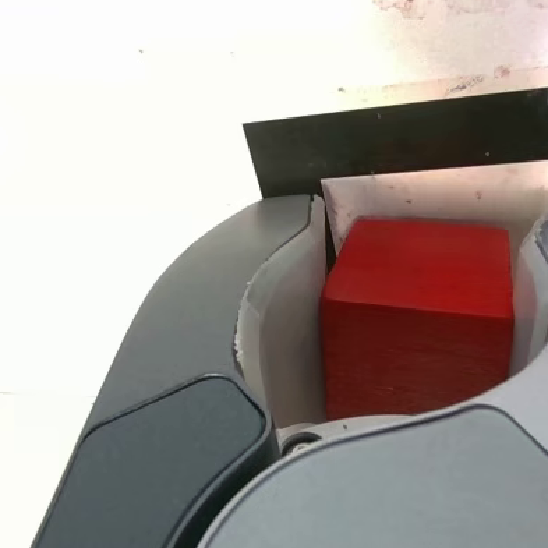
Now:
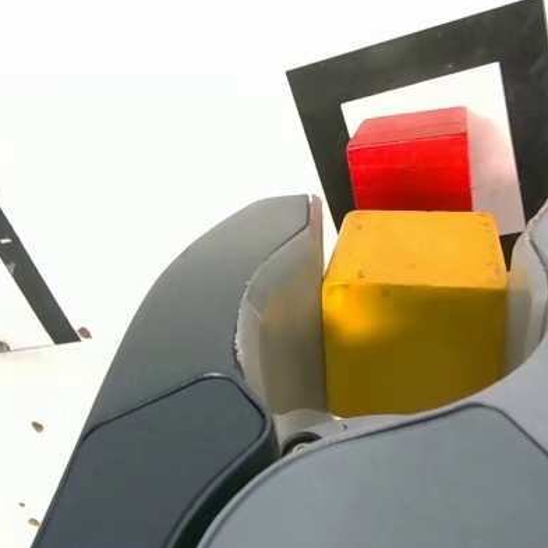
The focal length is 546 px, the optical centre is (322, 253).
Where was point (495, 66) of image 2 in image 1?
out of view
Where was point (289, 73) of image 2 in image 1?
[247, 126]
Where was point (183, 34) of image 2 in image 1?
[89, 46]
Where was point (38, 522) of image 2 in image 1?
out of view
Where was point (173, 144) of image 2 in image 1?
[78, 193]
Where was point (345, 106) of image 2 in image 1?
[325, 182]
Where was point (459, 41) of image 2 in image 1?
[508, 120]
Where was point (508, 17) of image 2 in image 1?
out of view
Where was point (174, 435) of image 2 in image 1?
on the gripper
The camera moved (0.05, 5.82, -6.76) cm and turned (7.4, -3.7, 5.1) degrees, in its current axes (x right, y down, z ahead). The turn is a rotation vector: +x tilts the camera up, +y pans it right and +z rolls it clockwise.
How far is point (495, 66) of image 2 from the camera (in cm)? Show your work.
In image 1: out of view, so can't triangulate
Depth by eye ≈ 19.9 cm
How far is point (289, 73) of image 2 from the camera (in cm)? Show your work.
In image 1: (247, 126)
Lens distortion: small
Corrected for the turn = (247, 126) rotated by (-7.4, 3.7, -5.1) degrees = (276, 204)
Shift in y = 204 − 73 = 131 px
Pixels from centre = 204 − 253 = -49 px
Depth = (focal length × move down − pixels from centre × move ahead) ÷ shift = (546 × 5.82 − (-49) × (-6.76)) ÷ 131 = (3177.72 − 331.24) ÷ 131 = 2846.48 ÷ 131 = 21.7 cm
